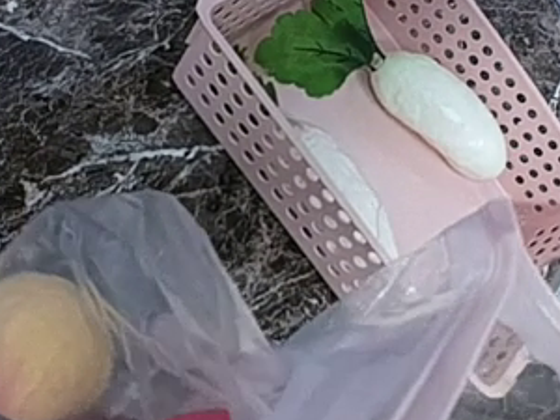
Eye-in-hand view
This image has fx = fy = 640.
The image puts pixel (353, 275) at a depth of 387 mm.
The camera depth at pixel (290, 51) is 445 mm.
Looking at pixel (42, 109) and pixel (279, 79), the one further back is pixel (279, 79).
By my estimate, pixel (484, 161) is 467 mm from the camera.
